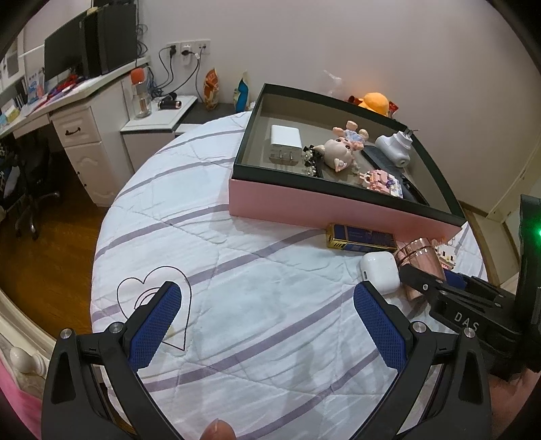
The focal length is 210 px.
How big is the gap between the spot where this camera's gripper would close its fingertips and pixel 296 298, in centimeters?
4.4

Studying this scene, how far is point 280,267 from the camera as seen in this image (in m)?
0.171

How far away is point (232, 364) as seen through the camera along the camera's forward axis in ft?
0.392

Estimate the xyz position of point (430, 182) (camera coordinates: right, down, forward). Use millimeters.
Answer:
(254, -61, 243)

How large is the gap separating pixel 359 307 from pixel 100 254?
0.214 m

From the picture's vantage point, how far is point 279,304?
152mm

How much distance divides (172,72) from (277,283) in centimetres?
124.0

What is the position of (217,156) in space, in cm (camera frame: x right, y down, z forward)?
(-5.9, -8.2, 24.6)

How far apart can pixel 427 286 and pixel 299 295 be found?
0.112 m

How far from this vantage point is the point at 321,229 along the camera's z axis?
20.1 centimetres

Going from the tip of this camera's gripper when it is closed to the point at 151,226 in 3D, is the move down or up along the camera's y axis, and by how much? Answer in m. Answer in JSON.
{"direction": "up", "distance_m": 0.031}

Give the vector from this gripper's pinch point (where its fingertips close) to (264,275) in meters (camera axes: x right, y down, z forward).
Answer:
(0.000, 0.008, 0.034)

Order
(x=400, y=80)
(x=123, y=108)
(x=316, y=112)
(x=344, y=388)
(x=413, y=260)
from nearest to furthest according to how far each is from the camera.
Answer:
1. (x=344, y=388)
2. (x=413, y=260)
3. (x=316, y=112)
4. (x=123, y=108)
5. (x=400, y=80)

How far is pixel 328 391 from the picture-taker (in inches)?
4.41

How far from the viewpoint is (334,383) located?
11.6 centimetres

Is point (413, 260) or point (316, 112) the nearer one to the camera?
point (413, 260)

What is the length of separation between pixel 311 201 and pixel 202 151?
158 millimetres

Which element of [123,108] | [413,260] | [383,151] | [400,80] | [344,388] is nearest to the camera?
[344,388]

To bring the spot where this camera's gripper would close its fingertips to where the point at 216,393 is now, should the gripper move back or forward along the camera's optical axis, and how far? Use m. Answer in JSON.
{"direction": "back", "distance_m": 0.026}

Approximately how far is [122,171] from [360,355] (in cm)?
116.2

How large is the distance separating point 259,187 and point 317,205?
0.052 metres

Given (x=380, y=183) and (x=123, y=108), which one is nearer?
(x=380, y=183)

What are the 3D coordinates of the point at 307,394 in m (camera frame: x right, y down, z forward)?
(0.030, 0.124, 0.110)

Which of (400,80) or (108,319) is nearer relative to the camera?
(108,319)

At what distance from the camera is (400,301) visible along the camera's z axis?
6.43 inches

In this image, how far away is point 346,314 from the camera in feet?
0.501

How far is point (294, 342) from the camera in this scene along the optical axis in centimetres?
13.5
